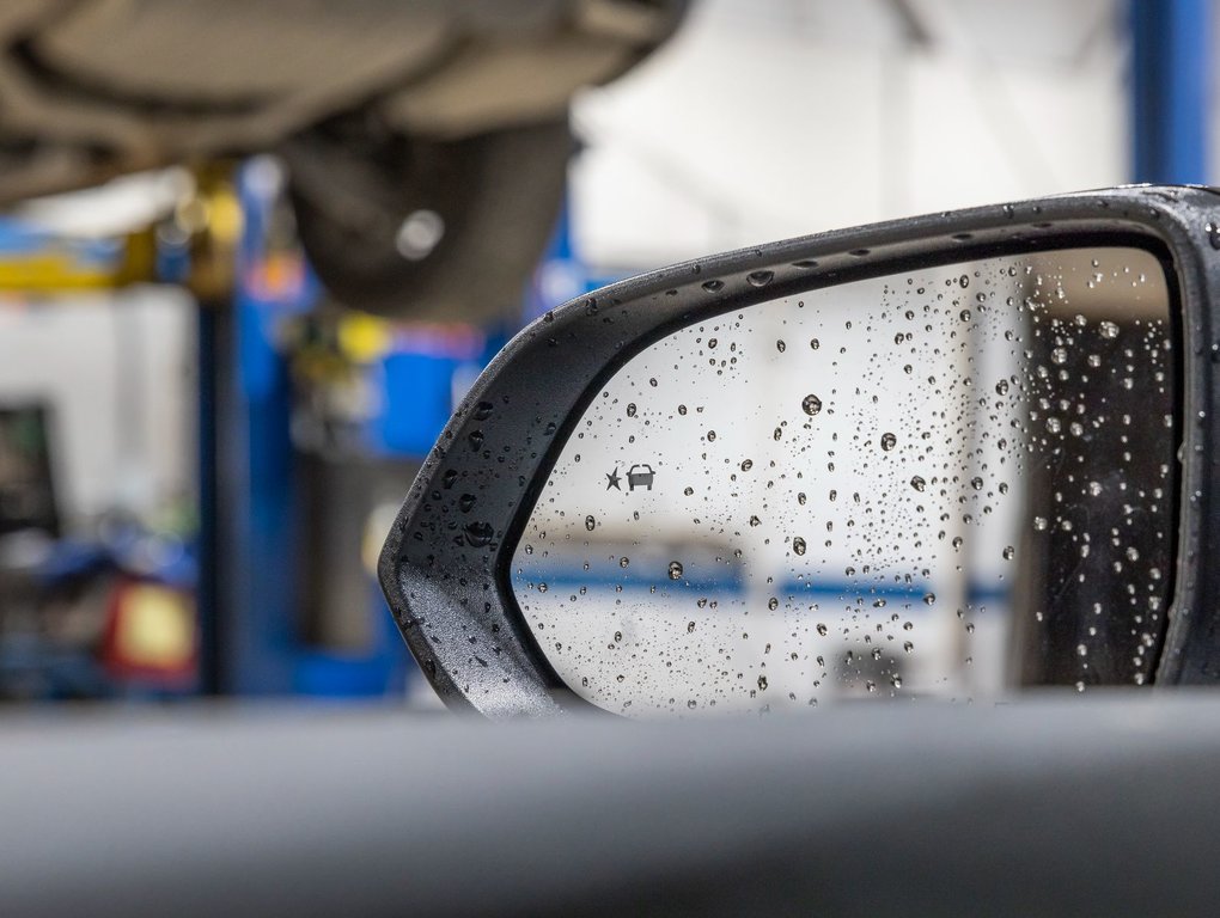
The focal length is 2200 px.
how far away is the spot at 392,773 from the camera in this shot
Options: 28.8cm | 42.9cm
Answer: 42.9cm
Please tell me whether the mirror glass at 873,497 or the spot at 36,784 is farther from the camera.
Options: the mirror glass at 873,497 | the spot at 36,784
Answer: the mirror glass at 873,497
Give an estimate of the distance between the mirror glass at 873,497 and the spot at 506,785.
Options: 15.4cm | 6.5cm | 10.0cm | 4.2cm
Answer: 15.4cm
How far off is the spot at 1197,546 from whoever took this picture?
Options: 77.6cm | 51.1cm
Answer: 51.1cm
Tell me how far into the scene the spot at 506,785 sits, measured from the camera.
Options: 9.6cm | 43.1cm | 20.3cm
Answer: 43.1cm
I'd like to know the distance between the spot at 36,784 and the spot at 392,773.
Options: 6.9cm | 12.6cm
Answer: 6.9cm
